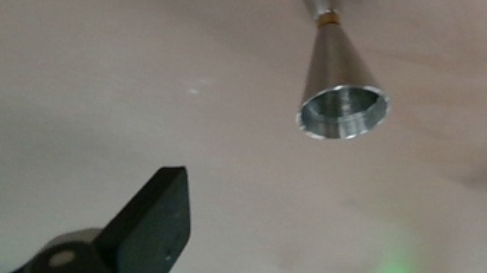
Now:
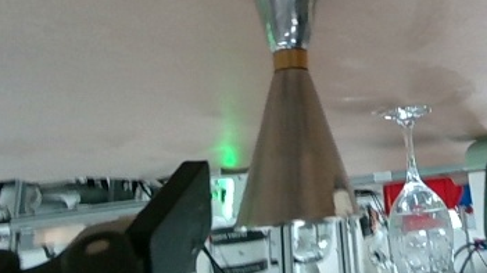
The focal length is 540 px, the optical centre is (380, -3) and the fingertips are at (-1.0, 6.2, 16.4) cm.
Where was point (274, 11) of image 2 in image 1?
out of view
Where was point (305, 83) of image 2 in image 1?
[339, 33]
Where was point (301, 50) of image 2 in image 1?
[334, 14]
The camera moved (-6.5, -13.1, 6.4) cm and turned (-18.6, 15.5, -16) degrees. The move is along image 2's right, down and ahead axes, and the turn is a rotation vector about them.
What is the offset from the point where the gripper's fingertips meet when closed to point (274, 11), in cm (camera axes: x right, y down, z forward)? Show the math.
Match in image 1: out of view, so can't triangulate
Estimated depth ≈ 22.6 cm
Right of the camera = (x - centre x) × depth / focal length = (274 - 380) × 22.6 / 540 = -4.4 cm
Down from the camera = (y - centre y) × depth / focal length = (11 - (-3)) × 22.6 / 540 = 0.6 cm
From the fingertips = (right, down, depth) - fingertips = (-4.4, 0.6, 22.6) - (-1.0, 6.2, 16.4) = (-3.4, -5.6, 6.2) cm
Is that point where the fingertips would close? no
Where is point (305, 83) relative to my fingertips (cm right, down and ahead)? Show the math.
Match in image 1: (339, 33)
Lens distortion: small
With the camera's turn undone = (339, 33) rotated by (18.6, -15.5, 16) degrees = (198, -184)
Shift in y = -184 - 83 = -267 px
Pixels from centre = -184 - (-3) = -181 px
Depth = (focal length × move down - pixels from centre × move ahead) / shift = (540 × (-13.1) - (-181) × 6.4) / (-267) = (-7074 - (-1158.4)) / (-267) = -5915.6 / (-267) = 22.2 cm
Right of the camera = (x - centre x) × depth / focal length = (305 - 380) × 22.2 / 540 = -3.1 cm
Down from the camera = (y - centre y) × depth / focal length = (83 - (-3)) × 22.2 / 540 = 3.5 cm
From the fingertips = (right, down, depth) - fingertips = (-3.1, 3.5, 22.2) - (-1.0, 6.2, 16.4) = (-2.1, -2.7, 5.8) cm
Is that point where the fingertips would close? no
